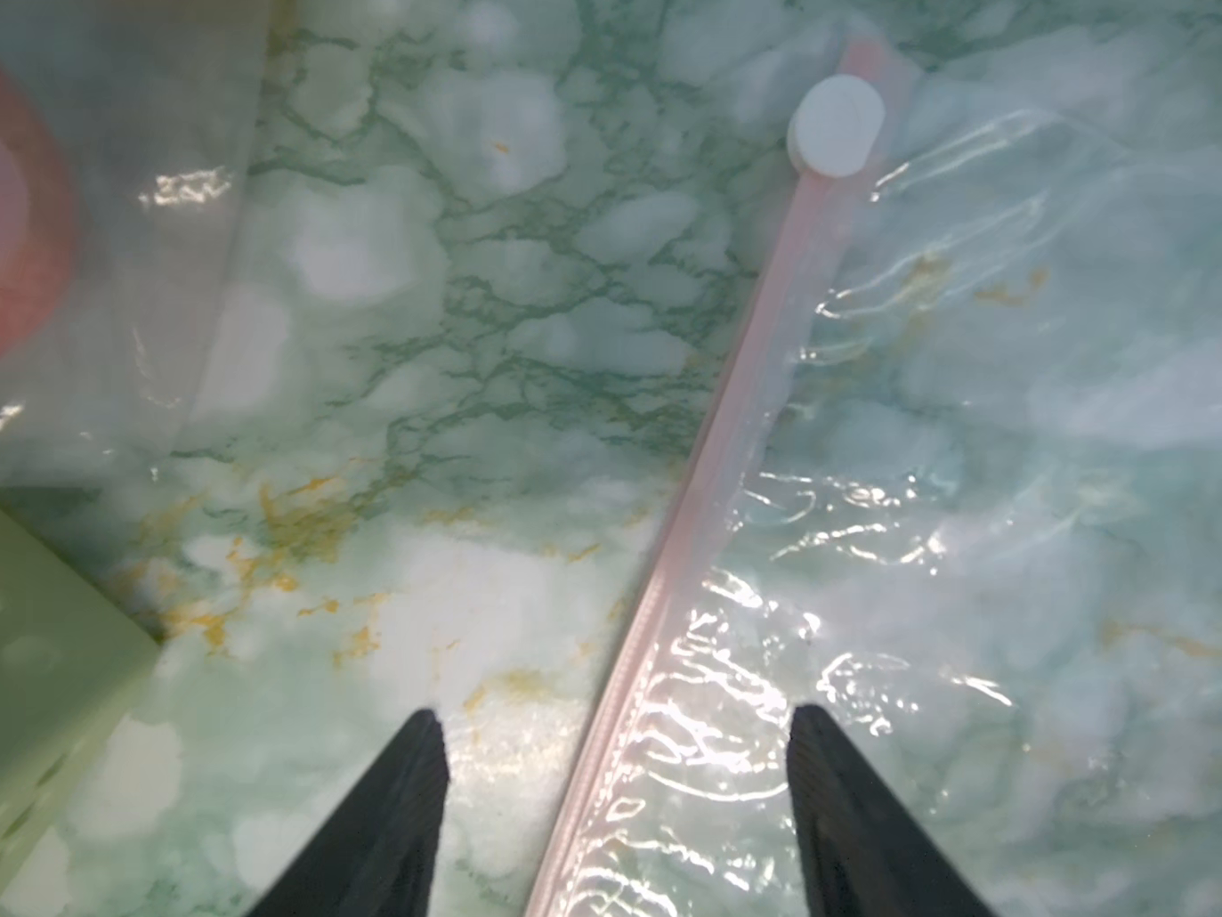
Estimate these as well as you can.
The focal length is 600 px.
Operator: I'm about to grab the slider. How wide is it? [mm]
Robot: 16 millimetres
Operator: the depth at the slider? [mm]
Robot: 114 millimetres
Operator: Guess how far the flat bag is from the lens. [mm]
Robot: 120 millimetres
